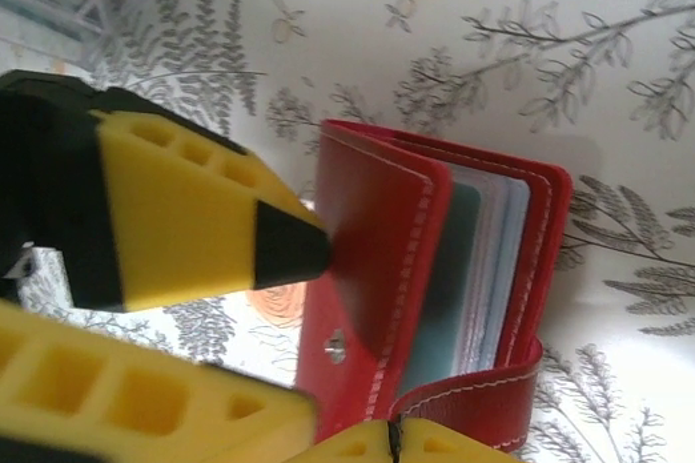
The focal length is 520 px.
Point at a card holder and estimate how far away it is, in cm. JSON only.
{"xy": [381, 178], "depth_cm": 11.4}
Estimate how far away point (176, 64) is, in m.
0.22
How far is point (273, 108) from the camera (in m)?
0.19
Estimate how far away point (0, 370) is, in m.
0.07
